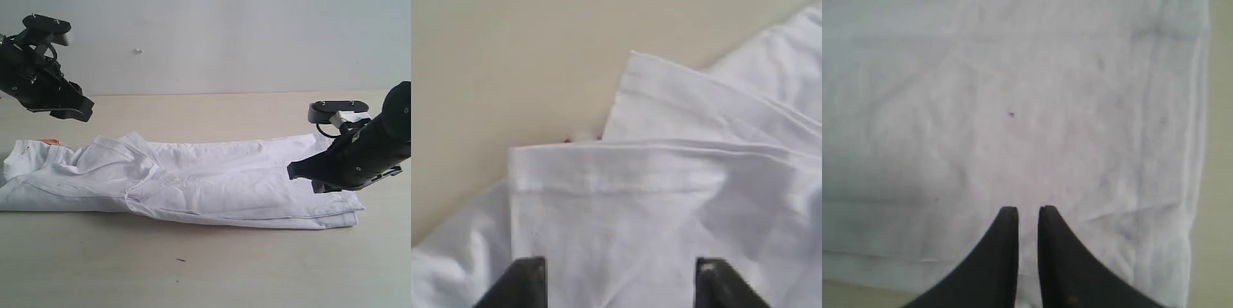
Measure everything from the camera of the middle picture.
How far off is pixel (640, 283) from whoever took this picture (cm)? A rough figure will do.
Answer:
around 27 centimetres
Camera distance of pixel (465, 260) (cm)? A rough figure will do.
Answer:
around 27 centimetres
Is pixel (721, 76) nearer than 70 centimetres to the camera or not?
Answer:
yes
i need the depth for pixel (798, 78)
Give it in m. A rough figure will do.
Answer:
around 0.29 metres
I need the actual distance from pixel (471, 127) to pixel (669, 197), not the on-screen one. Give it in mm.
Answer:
around 108 millimetres
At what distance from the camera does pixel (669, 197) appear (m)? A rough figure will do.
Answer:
around 0.26 metres
